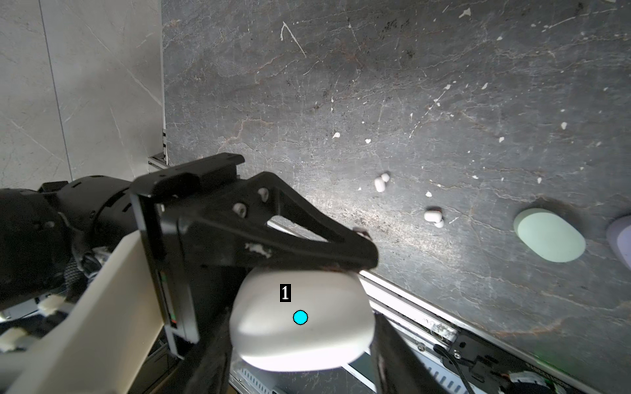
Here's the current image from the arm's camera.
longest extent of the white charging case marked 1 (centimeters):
5.8
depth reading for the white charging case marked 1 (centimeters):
8.4
